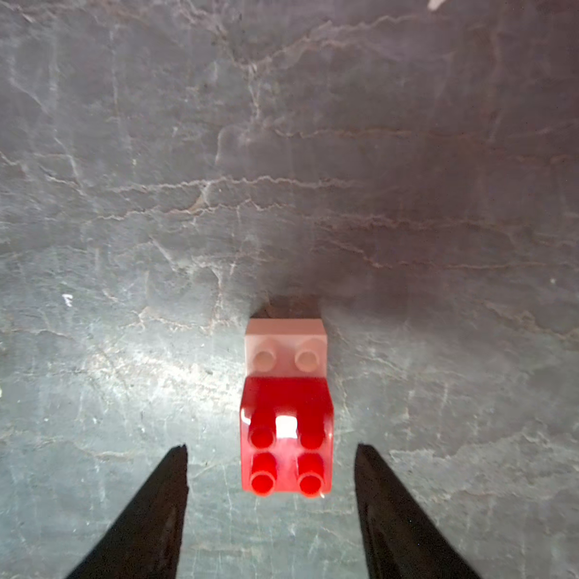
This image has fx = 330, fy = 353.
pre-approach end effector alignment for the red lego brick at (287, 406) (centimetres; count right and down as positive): (0.6, -0.4)
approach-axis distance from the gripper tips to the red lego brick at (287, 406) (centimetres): 1.9
